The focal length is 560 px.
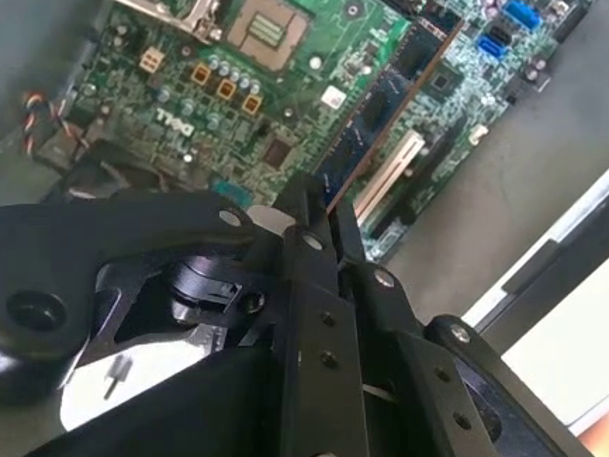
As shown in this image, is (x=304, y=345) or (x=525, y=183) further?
(x=525, y=183)

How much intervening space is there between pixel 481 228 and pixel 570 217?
98mm

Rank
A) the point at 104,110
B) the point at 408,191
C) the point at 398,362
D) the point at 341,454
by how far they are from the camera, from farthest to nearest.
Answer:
the point at 408,191, the point at 104,110, the point at 398,362, the point at 341,454

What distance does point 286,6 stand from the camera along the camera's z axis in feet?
1.082

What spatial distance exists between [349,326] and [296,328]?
0.038ft

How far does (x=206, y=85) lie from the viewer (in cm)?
35.7

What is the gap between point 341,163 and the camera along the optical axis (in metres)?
0.153

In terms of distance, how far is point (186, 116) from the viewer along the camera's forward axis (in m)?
0.368

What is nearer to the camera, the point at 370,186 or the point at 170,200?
the point at 170,200

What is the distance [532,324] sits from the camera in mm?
256

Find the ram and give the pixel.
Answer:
(390, 121)

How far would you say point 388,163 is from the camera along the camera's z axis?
1.216ft

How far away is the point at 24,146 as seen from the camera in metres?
0.309

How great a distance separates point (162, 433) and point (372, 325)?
0.166 ft

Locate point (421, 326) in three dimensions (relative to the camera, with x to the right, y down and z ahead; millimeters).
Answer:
(24, 20, 116)

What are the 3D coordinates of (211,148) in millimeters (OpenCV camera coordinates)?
(-63, -55, 379)

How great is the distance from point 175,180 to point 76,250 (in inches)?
10.57

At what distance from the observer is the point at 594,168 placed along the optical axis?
26.6 cm
